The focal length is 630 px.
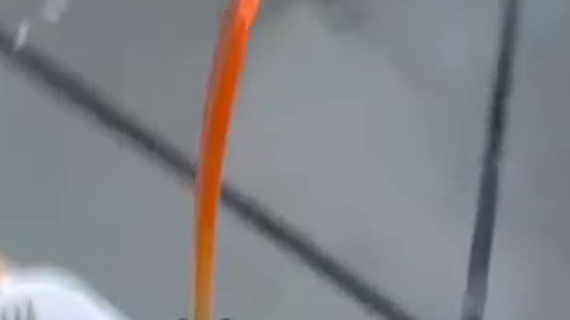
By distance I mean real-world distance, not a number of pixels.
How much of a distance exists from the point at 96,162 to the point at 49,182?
137mm

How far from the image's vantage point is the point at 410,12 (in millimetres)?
2850

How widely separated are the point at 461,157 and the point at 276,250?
102.6 cm

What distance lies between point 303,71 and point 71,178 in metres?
0.992

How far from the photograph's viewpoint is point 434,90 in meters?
2.561

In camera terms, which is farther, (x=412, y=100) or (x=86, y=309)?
(x=412, y=100)

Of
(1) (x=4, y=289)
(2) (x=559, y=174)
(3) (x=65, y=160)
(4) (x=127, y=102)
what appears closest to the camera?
(1) (x=4, y=289)

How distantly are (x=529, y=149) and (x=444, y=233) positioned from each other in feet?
2.754

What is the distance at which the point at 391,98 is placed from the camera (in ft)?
7.715

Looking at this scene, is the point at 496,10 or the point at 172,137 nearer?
the point at 172,137

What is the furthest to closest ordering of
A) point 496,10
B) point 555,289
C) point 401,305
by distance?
point 496,10 > point 555,289 > point 401,305

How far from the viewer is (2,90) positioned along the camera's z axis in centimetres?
139.3

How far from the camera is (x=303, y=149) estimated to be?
1.901 m

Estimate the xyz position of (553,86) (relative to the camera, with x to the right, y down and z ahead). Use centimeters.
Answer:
(116.8, -31.0, 320.2)

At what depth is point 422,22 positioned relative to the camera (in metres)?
2.848

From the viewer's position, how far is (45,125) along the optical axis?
1.403m

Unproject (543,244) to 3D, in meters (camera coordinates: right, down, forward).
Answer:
(0.852, 0.297, 2.338)

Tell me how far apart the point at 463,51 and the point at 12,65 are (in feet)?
6.532

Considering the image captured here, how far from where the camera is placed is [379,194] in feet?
6.507

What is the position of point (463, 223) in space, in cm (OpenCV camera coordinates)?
(54.8, 20.8, 214.7)

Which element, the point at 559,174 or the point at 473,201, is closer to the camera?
the point at 473,201

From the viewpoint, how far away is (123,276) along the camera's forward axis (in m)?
1.287

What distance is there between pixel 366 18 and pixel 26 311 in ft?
8.093
